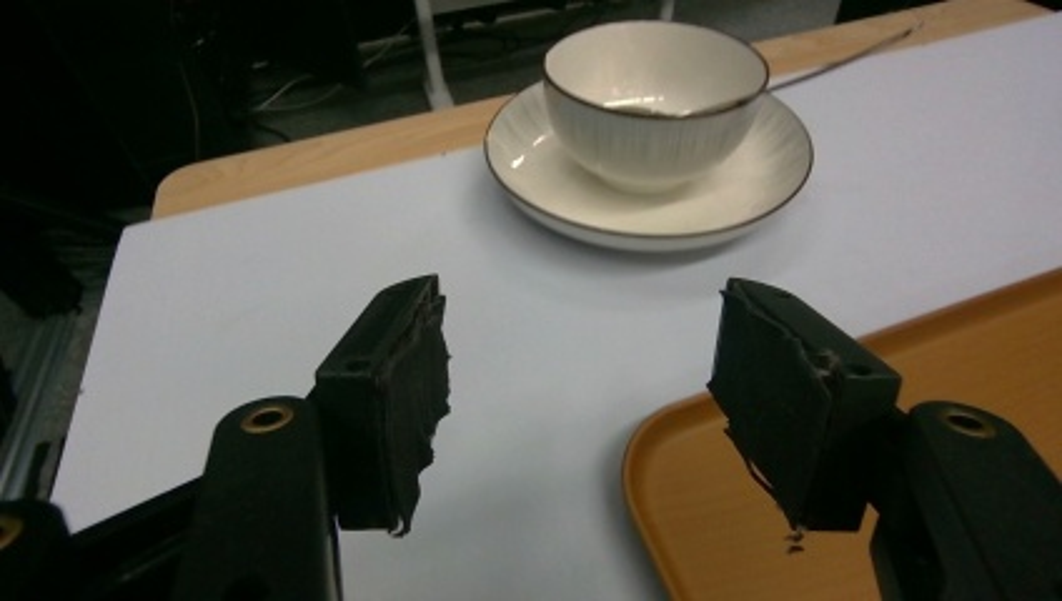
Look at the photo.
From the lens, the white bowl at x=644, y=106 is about thirty-three centimetres away.
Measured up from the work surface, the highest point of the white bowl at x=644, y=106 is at seven centimetres.
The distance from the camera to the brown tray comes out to nineteen centimetres.
